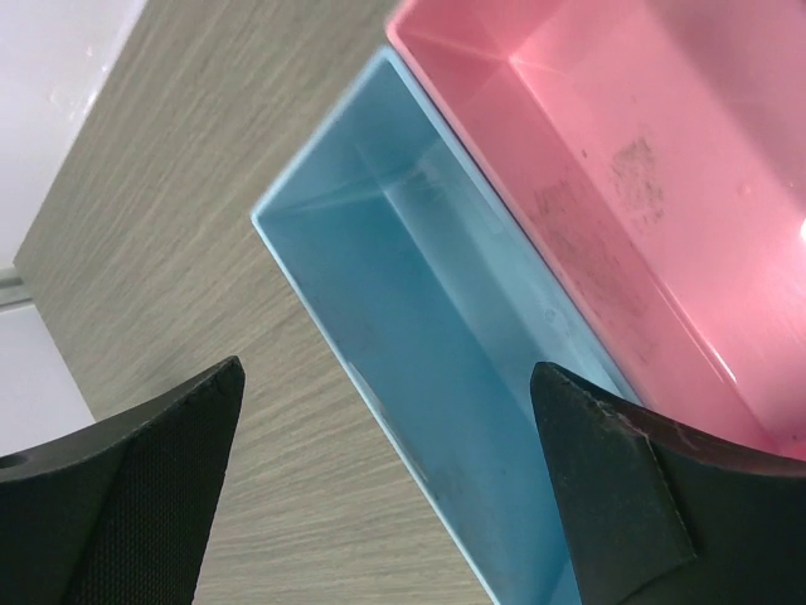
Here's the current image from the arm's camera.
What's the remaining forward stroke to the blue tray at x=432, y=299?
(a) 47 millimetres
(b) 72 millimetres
(a)
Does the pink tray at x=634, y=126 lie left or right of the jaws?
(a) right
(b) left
(a)
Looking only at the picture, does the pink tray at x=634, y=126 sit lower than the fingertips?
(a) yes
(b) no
(b)
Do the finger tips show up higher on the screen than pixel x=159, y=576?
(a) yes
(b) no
(a)
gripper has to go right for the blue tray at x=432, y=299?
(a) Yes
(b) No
(a)
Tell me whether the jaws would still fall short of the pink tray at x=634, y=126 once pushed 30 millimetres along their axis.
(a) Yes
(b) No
(a)
